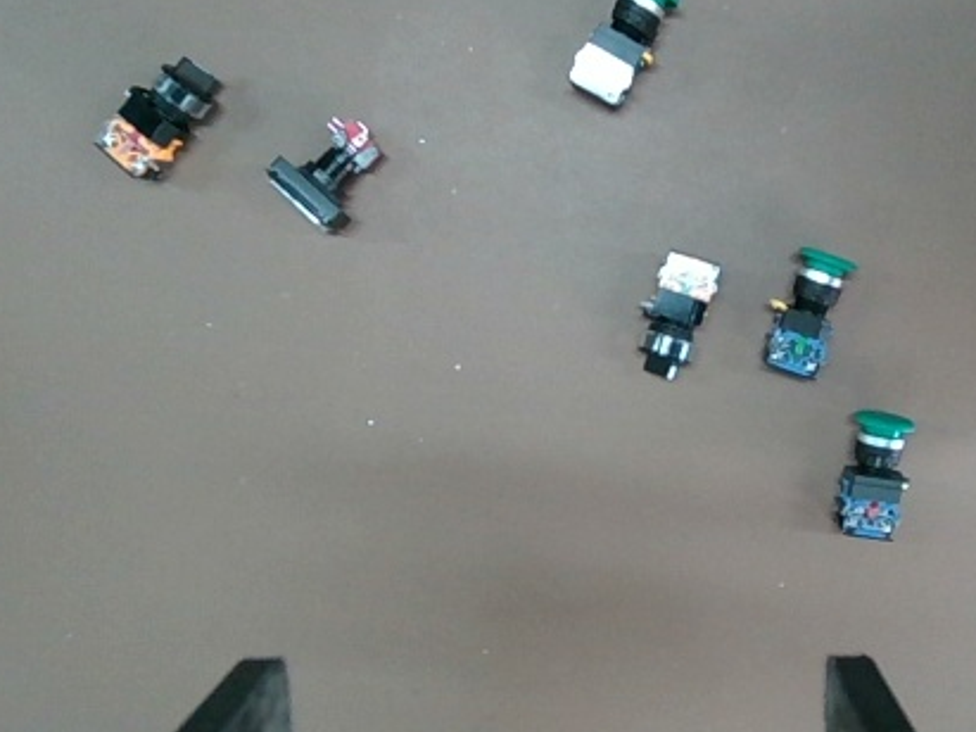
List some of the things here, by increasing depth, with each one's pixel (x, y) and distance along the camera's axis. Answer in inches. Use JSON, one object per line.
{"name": "green-topped electronic component", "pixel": [796, 343], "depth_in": 22.5}
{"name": "green-topped electronic component", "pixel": [870, 490], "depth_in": 22.7}

